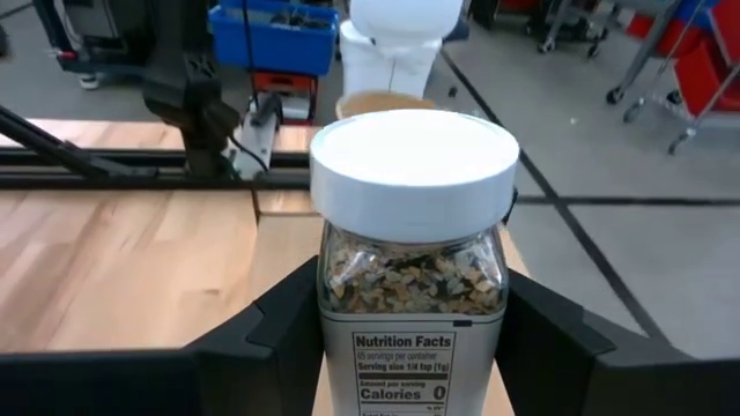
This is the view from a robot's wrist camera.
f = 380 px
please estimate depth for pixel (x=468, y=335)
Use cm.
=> 8.2 centimeters.
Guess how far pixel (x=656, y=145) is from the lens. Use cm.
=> 242.5 centimeters.
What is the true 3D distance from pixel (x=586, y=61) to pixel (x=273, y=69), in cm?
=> 318.3 centimeters.
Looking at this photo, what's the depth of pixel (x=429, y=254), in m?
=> 0.077 meters.
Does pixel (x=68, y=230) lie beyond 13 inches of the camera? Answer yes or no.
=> Yes.
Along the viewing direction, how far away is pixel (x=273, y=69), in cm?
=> 186.1 centimeters.
